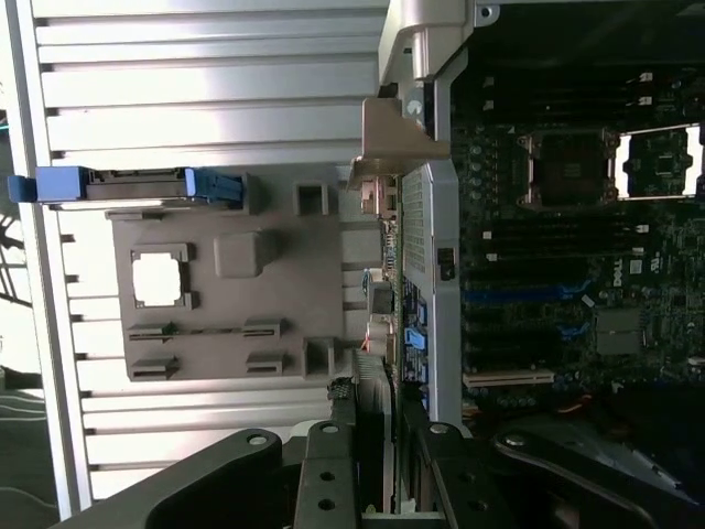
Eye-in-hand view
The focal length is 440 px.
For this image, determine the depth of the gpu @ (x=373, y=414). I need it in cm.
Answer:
13.2
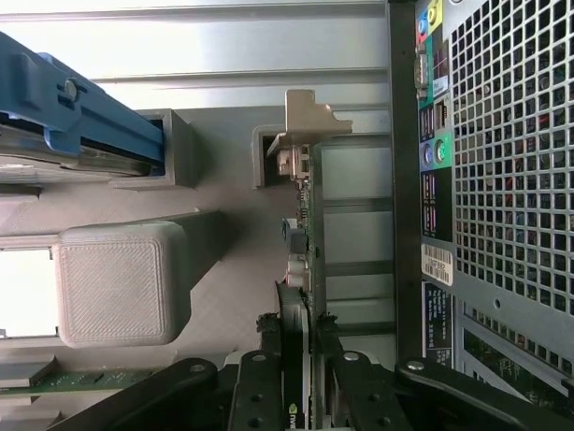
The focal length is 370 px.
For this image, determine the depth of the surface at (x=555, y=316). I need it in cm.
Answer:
11.3
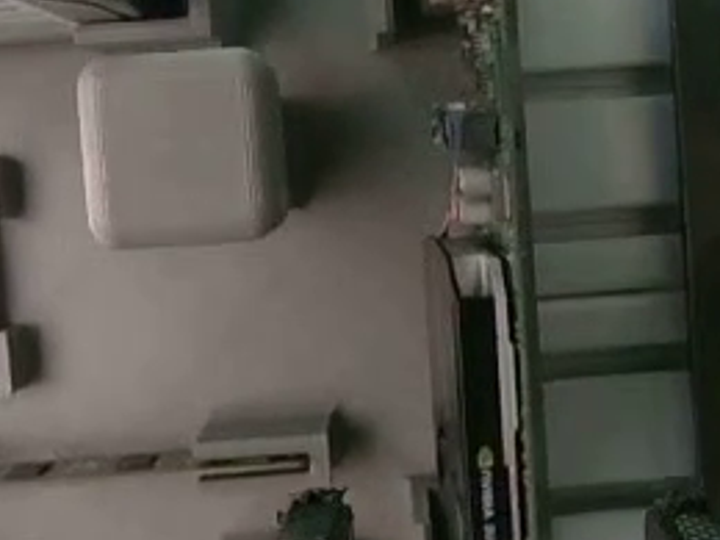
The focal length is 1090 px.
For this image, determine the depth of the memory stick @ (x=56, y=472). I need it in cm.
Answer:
29.9
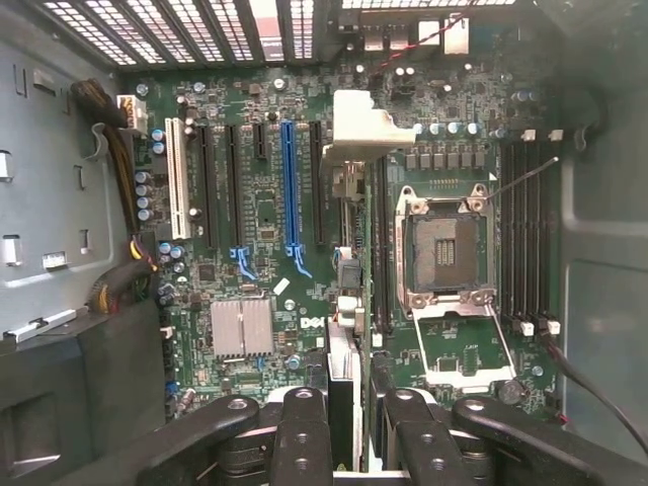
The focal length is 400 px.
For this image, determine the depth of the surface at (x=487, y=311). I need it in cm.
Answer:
30.0
